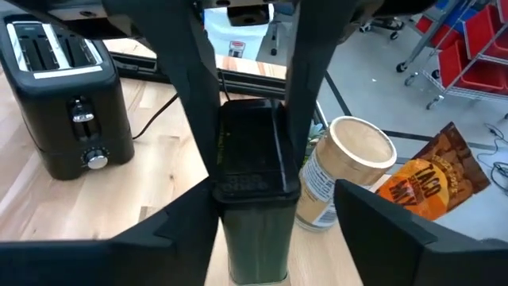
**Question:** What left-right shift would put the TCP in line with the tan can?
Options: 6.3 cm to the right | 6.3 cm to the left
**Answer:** 6.3 cm to the right

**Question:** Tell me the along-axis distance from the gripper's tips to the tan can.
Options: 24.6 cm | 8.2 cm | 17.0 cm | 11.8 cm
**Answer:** 8.2 cm

